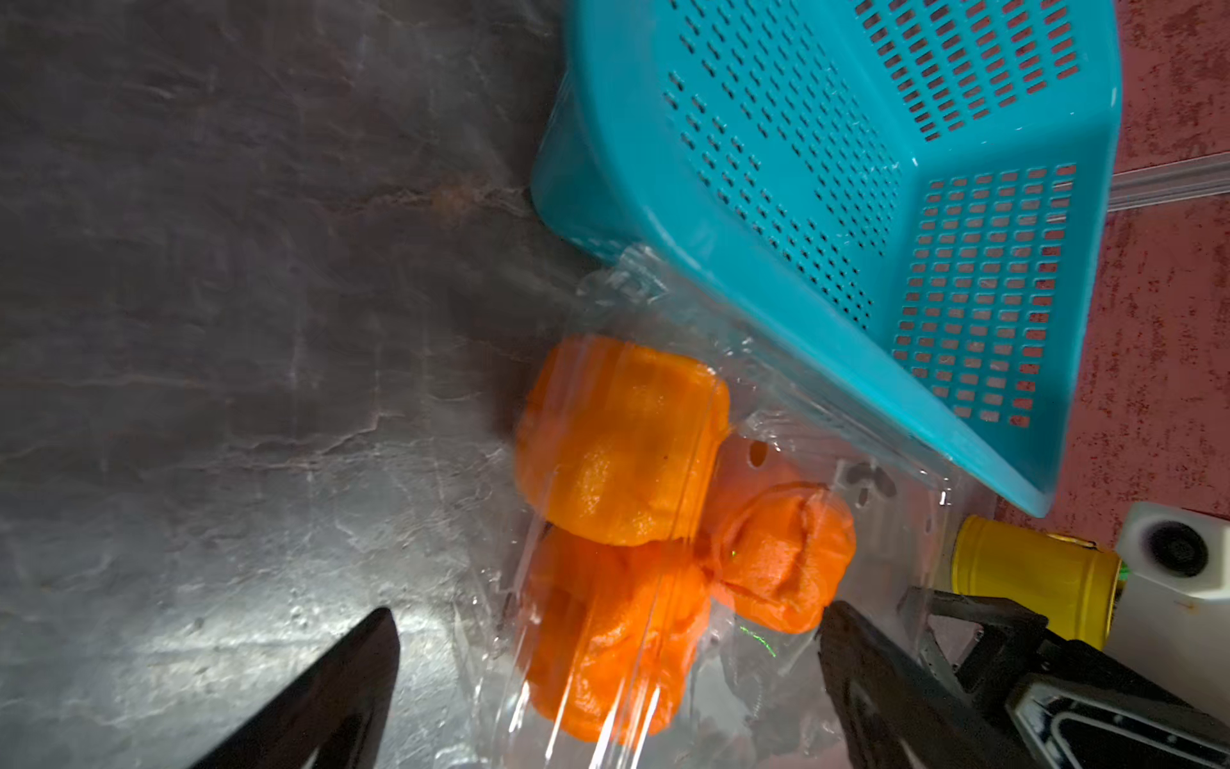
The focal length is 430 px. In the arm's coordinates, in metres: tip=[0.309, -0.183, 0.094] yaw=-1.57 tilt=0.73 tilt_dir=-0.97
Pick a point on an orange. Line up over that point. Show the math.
Orange: pixel (612, 604)
Going straight down, the gripper lands at: (479, 510)
Offset right in the image ≈ 0.020 m
Offset up in the image ≈ -0.015 m
Image right, in the arm's axes = (cos(yaw), sin(yaw)) = (cos(-1.57), sin(-1.57)) = (0.001, -1.000)
Image up, in the arm's axes = (-sin(yaw), cos(yaw)) = (1.000, 0.001)
Move = offset right * image right + offset up * image up = 0.020 * (0.001, -1.000) + (-0.015) * (1.000, 0.001) = (-0.015, -0.020) m
Target = tip + move = (0.309, -0.183) + (-0.015, -0.020) = (0.294, -0.203) m
Length of the move = sqrt((-0.015)^2 + (-0.020)^2) = 0.025 m
Lined up to begin with (within 0.02 m)? 0.025 >= 0.02, so no
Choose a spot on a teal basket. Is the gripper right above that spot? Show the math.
Teal basket: pixel (860, 158)
Going straight down, the gripper lands at: (479, 510)
Offset right in the image ≈ 0.259 m
Offset up in the image ≈ 0.172 m
Image right, in the arm's axes = (cos(yaw), sin(yaw)) = (cos(-1.57), sin(-1.57)) = (0.001, -1.000)
Image up, in the arm's axes = (-sin(yaw), cos(yaw)) = (1.000, 0.001)
Move = offset right * image right + offset up * image up = 0.259 * (0.001, -1.000) + 0.172 * (1.000, 0.001) = (0.172, -0.259) m
Target = tip + move = (0.309, -0.183) + (0.172, -0.259) = (0.481, -0.442) m
Length of the move = sqrt(0.172^2 + (-0.259)^2) = 0.311 m
Lined up (within 0.02 m)? 0.311 >= 0.02, so no
